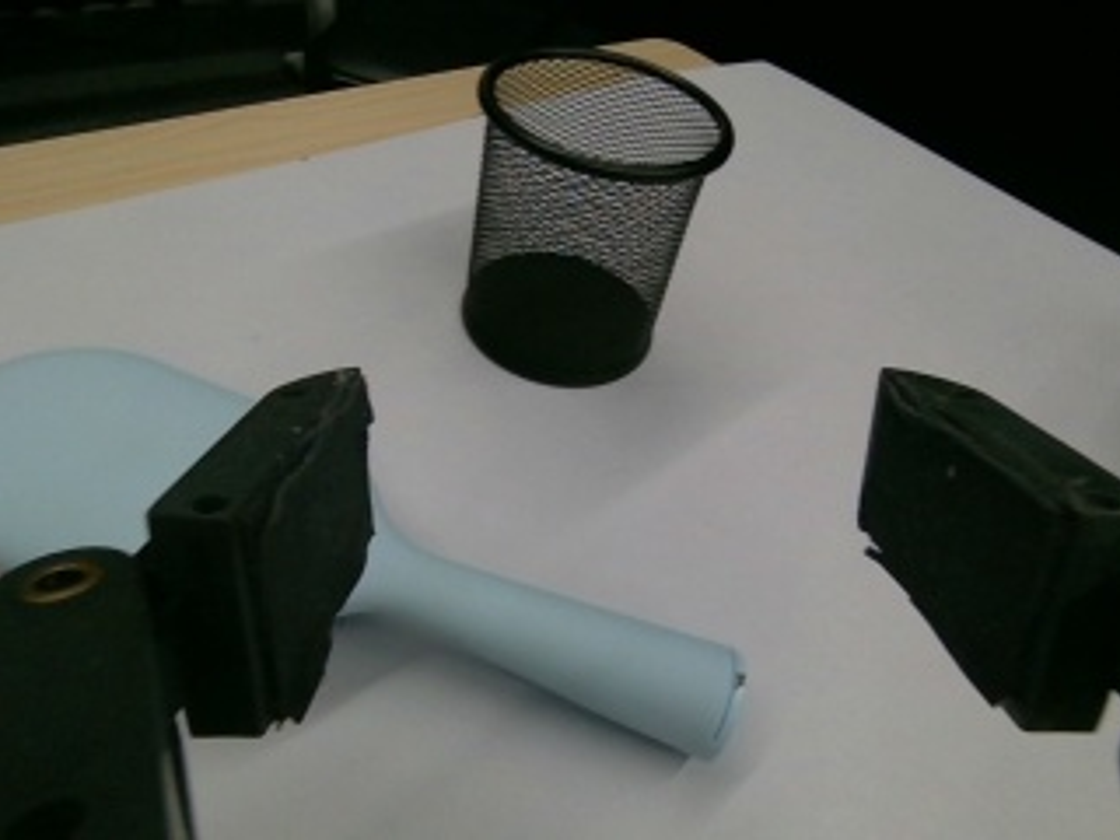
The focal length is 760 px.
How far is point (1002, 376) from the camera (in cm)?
36.7
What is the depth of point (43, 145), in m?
0.39
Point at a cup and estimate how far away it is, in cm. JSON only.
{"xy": [610, 138], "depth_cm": 30.9}
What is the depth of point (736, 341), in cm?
34.7
